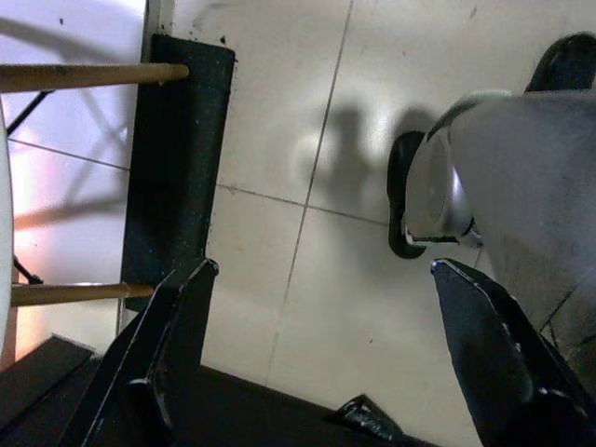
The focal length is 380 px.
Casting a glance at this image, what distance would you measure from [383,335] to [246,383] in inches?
10.77

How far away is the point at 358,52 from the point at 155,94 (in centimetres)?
31.5

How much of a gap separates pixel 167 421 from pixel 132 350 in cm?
1.5

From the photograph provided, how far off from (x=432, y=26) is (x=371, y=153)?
19.3 centimetres

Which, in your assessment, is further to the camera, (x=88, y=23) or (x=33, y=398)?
(x=33, y=398)

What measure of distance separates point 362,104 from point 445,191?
1.167ft

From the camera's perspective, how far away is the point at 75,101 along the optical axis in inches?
23.44

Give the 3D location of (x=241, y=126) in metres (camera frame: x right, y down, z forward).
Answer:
(-0.095, -0.154, 0.609)

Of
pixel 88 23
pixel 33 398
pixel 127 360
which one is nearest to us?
pixel 127 360

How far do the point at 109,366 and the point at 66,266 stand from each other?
2.419ft

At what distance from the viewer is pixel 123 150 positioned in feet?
2.011

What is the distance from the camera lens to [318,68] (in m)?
0.569

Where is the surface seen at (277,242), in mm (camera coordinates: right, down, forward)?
(-41, 34, 649)

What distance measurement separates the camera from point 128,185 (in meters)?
0.629

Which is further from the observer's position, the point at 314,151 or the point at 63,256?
the point at 63,256

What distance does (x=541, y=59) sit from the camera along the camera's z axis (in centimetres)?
52.0

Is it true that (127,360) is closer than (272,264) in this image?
Yes

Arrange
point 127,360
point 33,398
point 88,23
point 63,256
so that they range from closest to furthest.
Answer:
point 127,360 < point 88,23 < point 33,398 < point 63,256

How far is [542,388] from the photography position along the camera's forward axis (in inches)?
2.53

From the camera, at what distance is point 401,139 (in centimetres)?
56.2

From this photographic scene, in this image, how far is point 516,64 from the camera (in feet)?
1.724

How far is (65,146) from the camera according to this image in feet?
2.046

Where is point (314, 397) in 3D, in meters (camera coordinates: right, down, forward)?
(0.024, 0.326, 0.706)
